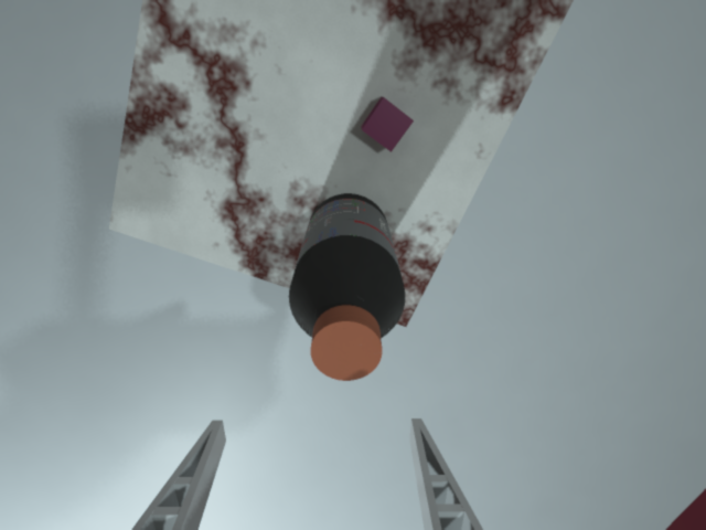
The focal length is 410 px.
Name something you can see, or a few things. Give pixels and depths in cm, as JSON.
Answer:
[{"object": "bottle", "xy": [346, 286], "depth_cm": 18.4}, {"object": "block", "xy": [386, 124], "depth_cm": 25.1}]

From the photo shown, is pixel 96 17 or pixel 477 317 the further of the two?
pixel 477 317

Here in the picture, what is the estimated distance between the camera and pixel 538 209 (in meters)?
0.298

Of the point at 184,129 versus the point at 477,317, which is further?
the point at 477,317

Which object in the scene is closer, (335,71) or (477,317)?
(335,71)

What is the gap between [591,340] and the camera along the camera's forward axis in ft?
1.133

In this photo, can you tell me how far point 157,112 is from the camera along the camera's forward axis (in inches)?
10.58

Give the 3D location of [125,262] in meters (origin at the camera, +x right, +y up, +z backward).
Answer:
(-0.176, 0.002, -0.314)

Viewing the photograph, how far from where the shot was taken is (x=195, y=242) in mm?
306

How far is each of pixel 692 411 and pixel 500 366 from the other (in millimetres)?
194

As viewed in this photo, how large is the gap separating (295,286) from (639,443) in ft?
1.301

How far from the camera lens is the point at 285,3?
0.244 meters

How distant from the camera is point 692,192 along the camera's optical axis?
0.964ft

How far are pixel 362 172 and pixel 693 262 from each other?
267 millimetres

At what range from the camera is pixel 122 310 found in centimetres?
33.1

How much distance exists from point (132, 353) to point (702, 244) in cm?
46.6

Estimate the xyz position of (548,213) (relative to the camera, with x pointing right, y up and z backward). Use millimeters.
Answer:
(144, 38, -300)

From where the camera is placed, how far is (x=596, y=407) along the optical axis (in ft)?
1.233
